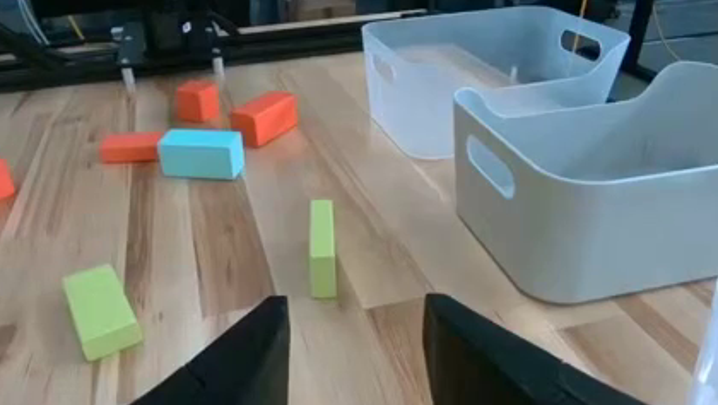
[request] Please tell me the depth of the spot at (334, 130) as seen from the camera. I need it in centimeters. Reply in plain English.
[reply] The distance from the camera to the spot at (334, 130) is 52.2 centimeters.
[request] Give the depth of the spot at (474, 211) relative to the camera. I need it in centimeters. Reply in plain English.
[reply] Along the camera's viewing axis, the spot at (474, 211) is 36.7 centimeters out.
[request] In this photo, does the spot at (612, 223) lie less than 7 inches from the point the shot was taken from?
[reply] no
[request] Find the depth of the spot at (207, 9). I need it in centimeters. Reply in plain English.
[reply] Along the camera's viewing axis, the spot at (207, 9) is 66.4 centimeters out.
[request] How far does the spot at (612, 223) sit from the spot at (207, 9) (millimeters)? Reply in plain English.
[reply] The distance separating the spot at (207, 9) and the spot at (612, 223) is roughly 548 millimeters.
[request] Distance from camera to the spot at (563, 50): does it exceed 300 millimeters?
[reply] yes
